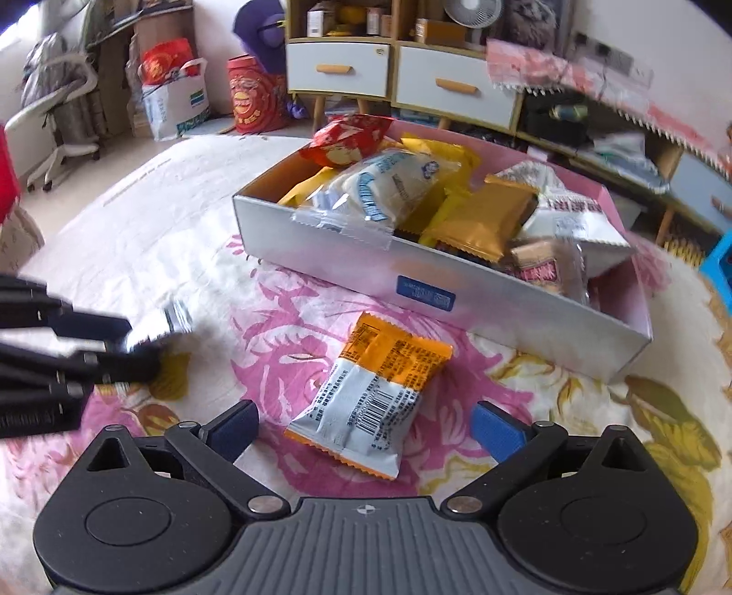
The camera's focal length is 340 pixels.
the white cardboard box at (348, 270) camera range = 0.190 m
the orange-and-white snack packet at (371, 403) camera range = 0.139 m
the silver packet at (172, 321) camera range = 0.161 m
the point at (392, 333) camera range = 0.170 m
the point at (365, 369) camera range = 0.152 m
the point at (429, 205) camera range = 0.218 m
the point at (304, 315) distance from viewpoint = 0.192 m
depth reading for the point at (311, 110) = 1.102 m
